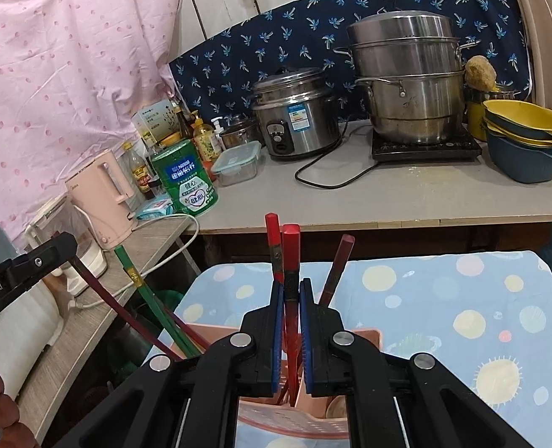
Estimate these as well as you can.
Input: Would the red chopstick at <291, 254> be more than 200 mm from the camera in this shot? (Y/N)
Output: N
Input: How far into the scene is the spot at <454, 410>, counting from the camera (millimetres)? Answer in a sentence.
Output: Looking through the camera, the spot at <454, 410> is about 41 mm away.
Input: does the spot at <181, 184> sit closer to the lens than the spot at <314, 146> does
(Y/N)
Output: Y
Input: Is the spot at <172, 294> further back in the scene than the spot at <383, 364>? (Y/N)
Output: Y
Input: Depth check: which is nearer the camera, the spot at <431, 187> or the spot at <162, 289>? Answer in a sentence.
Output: Comparing the spot at <431, 187> with the spot at <162, 289>, the nearer to the camera is the spot at <431, 187>.
